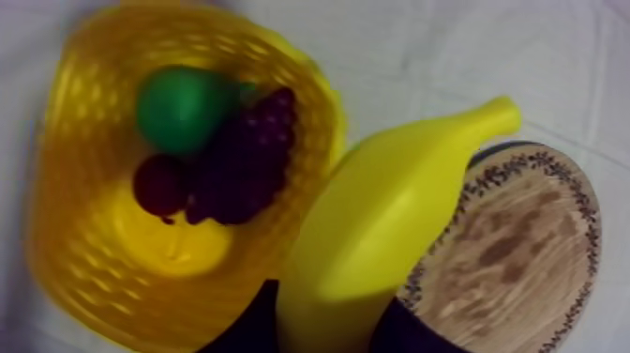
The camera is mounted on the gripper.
Seen from the camera, the spot at pixel (352,58) lies at a depth of 31.1 cm.
The depth of the spot at pixel (36,56) is 27.7 cm.
The spot at pixel (604,239) has a depth from the camera of 36.7 cm.
From where the picture was taken, the spot at pixel (220,163) is about 24.7 cm away.
Seen from the camera, the spot at pixel (436,87) lies at a depth of 32.9 cm.
